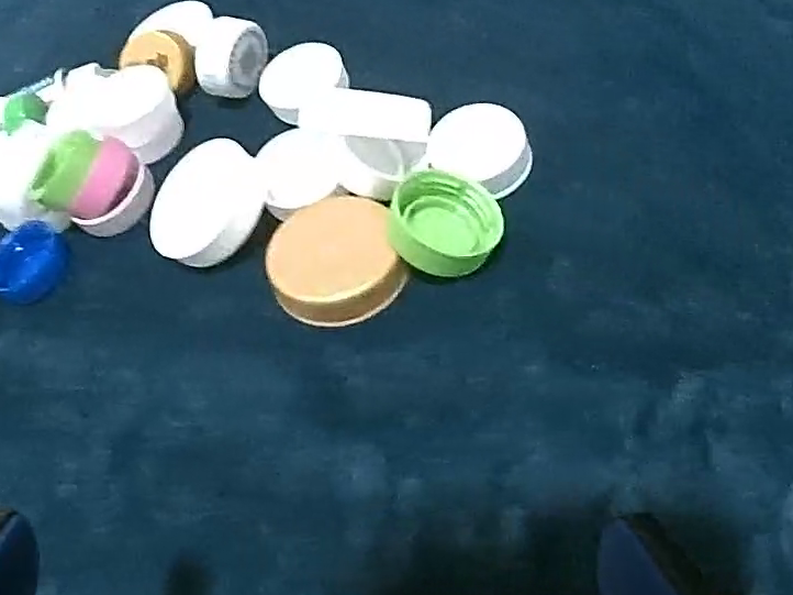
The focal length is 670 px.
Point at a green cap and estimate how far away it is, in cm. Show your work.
Location: (448, 221)
Endpoints: (391, 200), (494, 251)
Size in the image = √((494 - 391)² + (251 - 200)²) = 115 px
Real size ≈ 2.9 cm
Distance = focal length · real size / size in the image = 670 · 2.9 / 115 = 16.9 cm
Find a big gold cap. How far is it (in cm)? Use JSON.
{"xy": [336, 262], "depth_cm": 16.9}
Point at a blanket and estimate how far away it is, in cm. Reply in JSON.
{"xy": [704, 353], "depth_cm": 13.6}
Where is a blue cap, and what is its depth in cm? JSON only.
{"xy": [29, 262], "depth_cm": 20.9}
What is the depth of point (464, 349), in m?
0.157
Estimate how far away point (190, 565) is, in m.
0.157
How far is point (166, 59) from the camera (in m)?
0.223
